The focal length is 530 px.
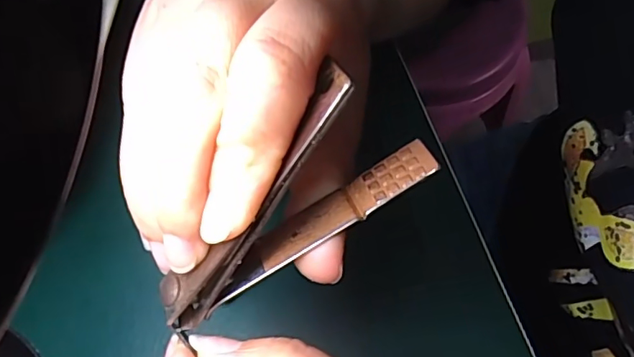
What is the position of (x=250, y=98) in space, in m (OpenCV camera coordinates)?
(-0.014, -0.017, 0.111)

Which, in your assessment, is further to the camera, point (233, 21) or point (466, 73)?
point (466, 73)

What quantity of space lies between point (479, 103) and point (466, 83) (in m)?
0.04

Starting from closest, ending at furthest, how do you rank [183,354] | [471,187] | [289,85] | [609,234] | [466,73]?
[289,85]
[183,354]
[609,234]
[471,187]
[466,73]

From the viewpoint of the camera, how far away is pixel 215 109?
4.55 inches

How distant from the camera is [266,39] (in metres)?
0.11

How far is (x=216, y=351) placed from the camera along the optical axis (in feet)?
0.44

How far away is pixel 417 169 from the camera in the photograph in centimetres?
13.5

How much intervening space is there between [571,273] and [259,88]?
236mm

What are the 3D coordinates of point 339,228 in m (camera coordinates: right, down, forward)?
(0.006, 0.013, 0.136)

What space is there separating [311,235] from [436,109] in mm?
569

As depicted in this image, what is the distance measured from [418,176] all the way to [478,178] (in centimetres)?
32.7

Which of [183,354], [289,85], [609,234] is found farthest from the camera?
[609,234]

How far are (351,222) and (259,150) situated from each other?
3.4 cm

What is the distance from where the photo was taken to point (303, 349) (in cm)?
13.2

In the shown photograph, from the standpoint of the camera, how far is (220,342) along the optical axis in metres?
0.14

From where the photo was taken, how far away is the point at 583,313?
274 millimetres

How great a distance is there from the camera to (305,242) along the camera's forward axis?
13.8 cm

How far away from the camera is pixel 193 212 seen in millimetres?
121

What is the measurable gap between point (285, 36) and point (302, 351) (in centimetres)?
7.6

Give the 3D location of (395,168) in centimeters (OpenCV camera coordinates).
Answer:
(2.1, -0.3, 13.8)

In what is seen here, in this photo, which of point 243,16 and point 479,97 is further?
point 479,97

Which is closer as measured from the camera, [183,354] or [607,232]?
[183,354]
